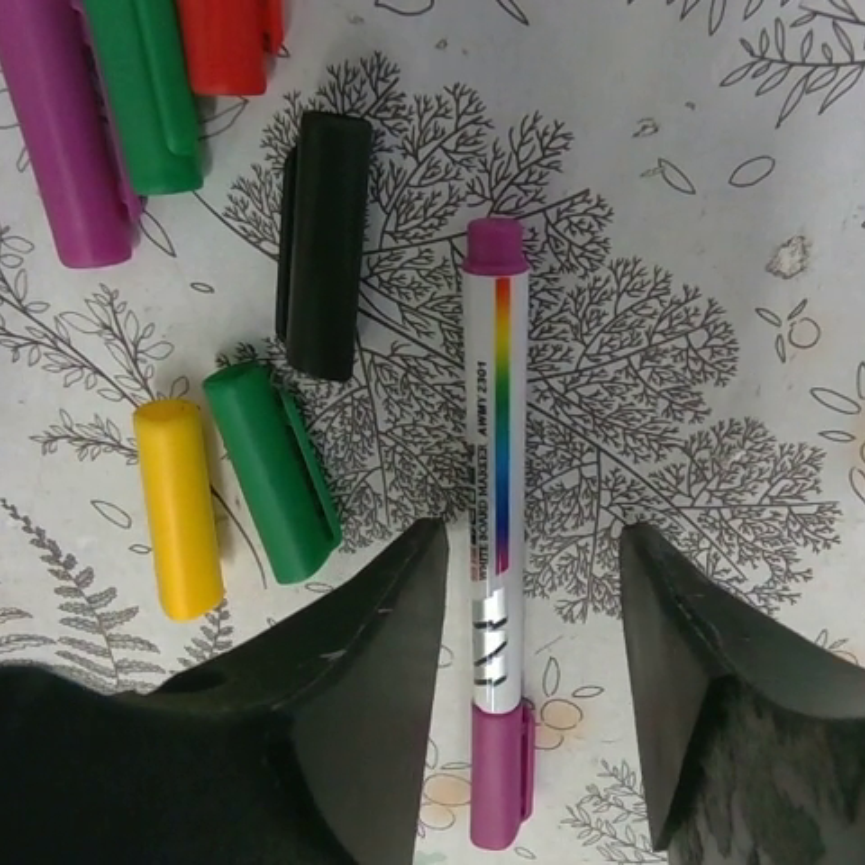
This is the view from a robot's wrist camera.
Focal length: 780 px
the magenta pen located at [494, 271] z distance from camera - 123 millimetres
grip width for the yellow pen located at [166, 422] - 11 millimetres
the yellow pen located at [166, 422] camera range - 135 millimetres
